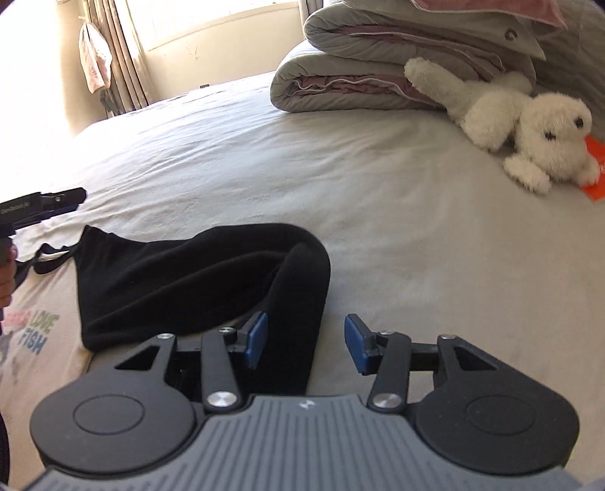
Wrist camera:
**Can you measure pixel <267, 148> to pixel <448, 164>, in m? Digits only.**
0.275

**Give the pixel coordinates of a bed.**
<378, 212>

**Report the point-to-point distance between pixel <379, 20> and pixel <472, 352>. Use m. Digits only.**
0.551

